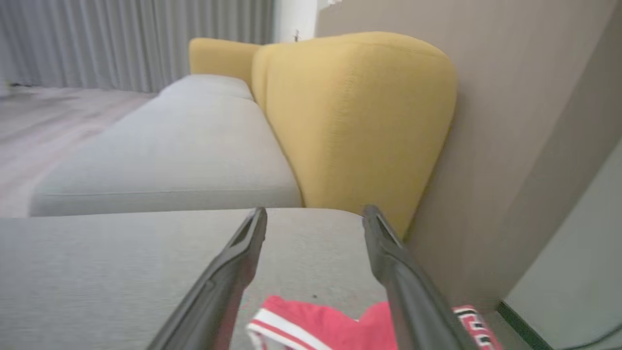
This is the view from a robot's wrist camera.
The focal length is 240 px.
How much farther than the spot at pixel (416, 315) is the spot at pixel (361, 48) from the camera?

About 39 centimetres

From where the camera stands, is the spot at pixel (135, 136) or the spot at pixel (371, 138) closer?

The spot at pixel (371, 138)

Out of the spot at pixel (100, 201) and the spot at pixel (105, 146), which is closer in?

The spot at pixel (100, 201)

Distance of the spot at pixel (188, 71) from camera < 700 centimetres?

Yep

